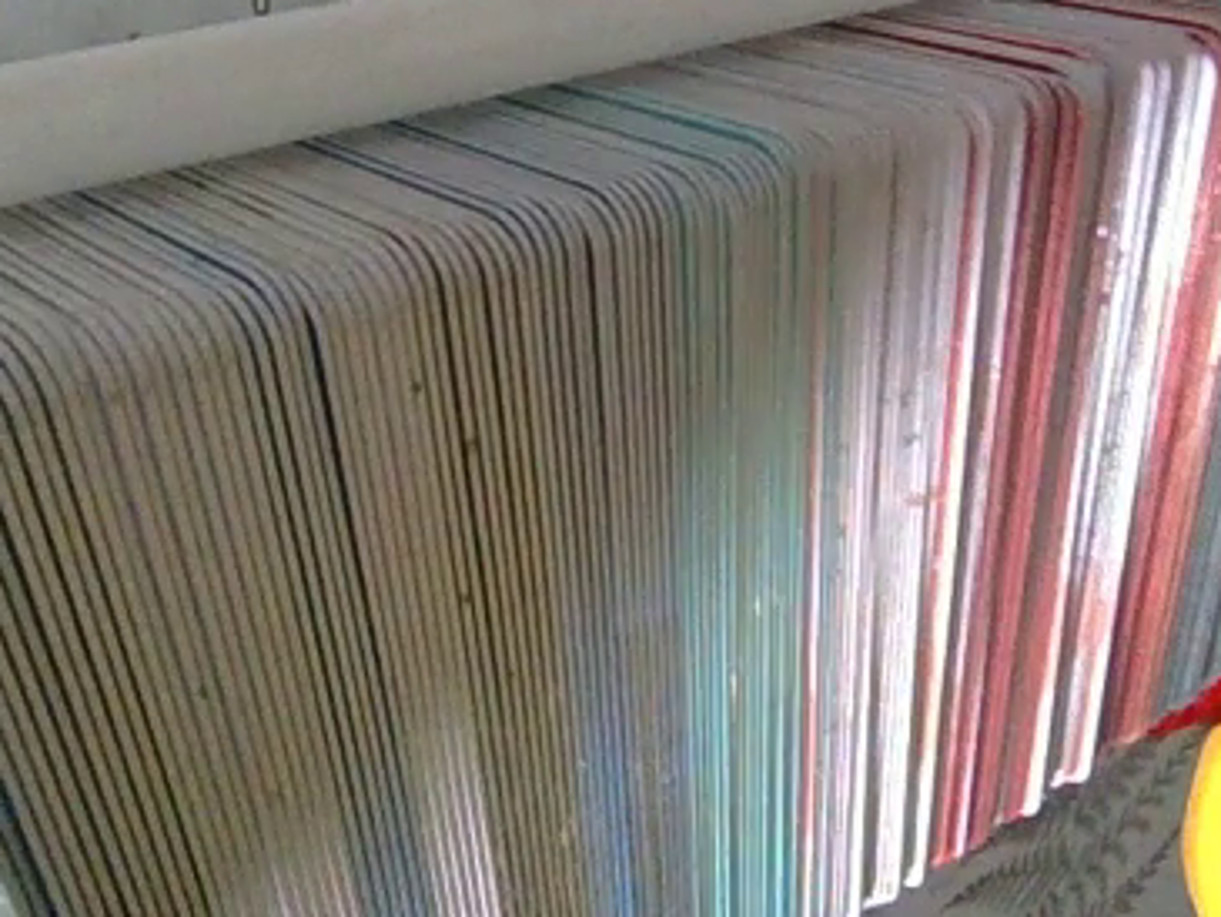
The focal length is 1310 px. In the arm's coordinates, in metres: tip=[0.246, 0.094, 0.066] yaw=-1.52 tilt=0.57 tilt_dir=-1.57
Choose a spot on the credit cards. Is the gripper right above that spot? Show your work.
Credit cards: pixel (617, 507)
Spot straight below the gripper: (539, 795)
Gap right in the picture ≈ 0.006 m
Gap up in the picture ≈ 0.023 m
Picture right, in the arm's axes = (cos(yaw), sin(yaw)) = (cos(-1.52), sin(-1.52)) = (0.051, -0.999)
Picture up, in the arm's axes = (-sin(yaw), cos(yaw)) = (0.999, 0.051)
Move = gap right × picture right + gap up × picture up = 0.006 × (0.051, -0.999) + 0.023 × (0.999, 0.051) = (0.023, -0.005) m
Target = tip + move = (0.246, 0.094) + (0.023, -0.005) = (0.269, 0.089) m
Length of the move = √(0.023² + (-0.005)²) = 0.024 m
Lined up (within 0.02 m)? 0.024 ≥ 0.02, so no
